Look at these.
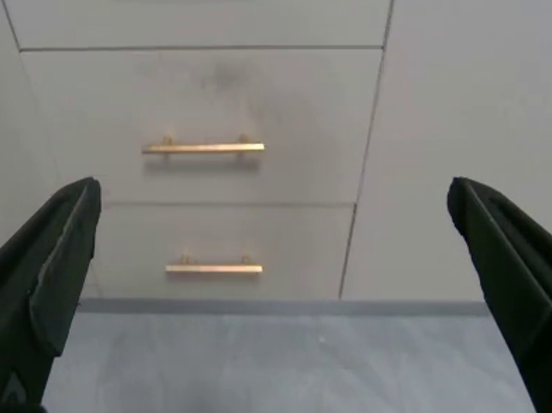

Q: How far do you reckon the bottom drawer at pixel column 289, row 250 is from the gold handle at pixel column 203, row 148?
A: Approximately 0.242 m
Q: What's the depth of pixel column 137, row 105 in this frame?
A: Approximately 0.548 m
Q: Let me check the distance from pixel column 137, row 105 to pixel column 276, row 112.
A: Approximately 0.169 m
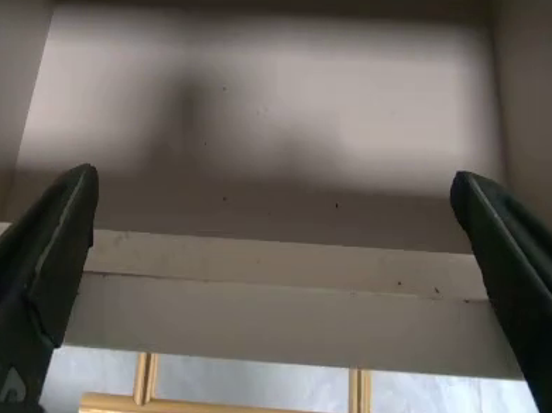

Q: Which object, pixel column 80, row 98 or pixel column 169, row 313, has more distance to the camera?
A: Pixel column 80, row 98
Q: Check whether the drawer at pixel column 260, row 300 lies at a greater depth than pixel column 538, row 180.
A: No
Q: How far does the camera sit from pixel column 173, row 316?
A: Approximately 0.127 m
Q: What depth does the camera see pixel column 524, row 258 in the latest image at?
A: Approximately 0.098 m
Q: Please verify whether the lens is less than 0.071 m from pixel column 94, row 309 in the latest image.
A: No
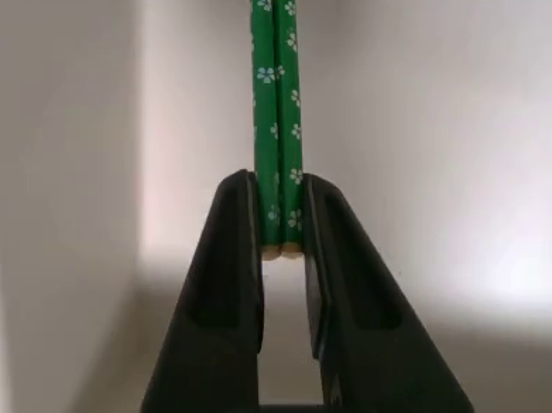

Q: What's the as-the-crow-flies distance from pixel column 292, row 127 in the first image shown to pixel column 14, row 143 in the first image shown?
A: Approximately 0.364 m
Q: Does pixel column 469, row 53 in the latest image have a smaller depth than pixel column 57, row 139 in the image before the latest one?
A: Yes
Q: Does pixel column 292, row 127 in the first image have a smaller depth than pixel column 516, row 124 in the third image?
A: No
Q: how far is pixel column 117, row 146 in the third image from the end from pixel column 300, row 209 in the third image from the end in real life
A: Approximately 0.270 m
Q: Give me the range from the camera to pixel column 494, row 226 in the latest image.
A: Approximately 0.283 m
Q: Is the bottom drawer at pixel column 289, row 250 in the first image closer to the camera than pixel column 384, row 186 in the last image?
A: No
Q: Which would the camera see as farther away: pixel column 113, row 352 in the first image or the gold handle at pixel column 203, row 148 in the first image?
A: Pixel column 113, row 352 in the first image
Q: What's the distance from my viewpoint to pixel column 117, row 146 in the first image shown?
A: Approximately 0.590 m
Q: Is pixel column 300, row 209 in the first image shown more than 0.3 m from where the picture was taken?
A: Yes
